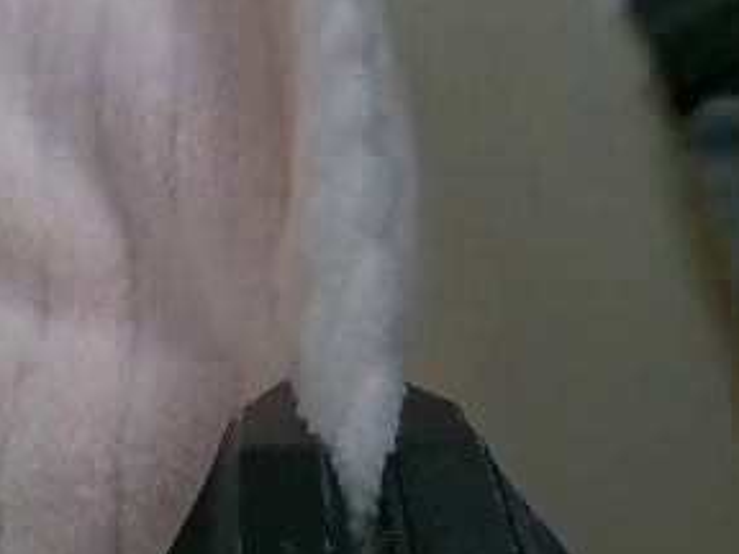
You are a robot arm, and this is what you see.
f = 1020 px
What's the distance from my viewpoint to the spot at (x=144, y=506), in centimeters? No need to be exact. 10
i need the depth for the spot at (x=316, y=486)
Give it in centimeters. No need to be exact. 7
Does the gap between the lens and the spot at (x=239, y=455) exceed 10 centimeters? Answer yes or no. no
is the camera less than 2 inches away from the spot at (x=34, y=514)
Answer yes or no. no
